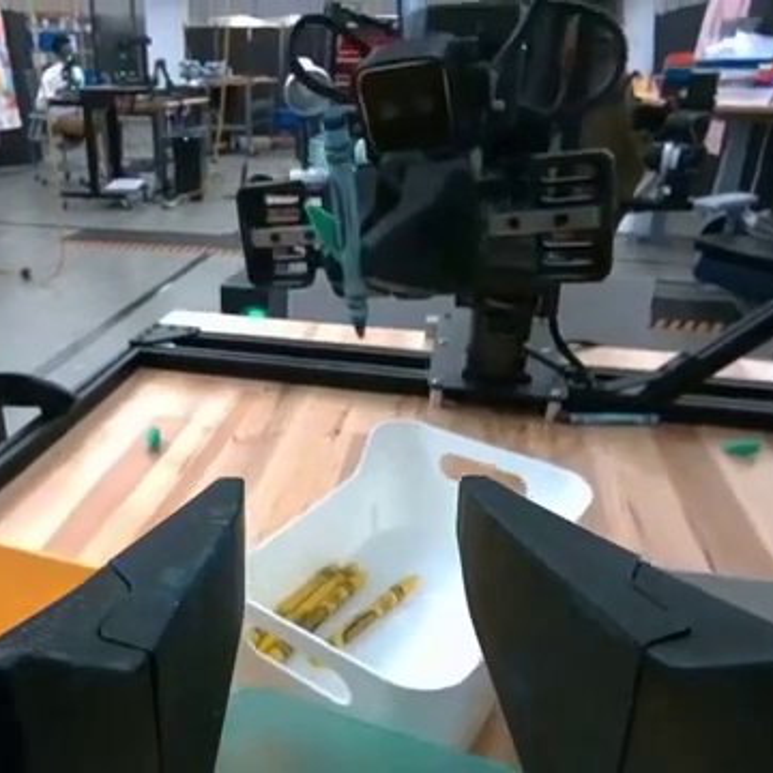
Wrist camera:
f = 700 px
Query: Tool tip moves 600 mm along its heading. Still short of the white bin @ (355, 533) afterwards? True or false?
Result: false
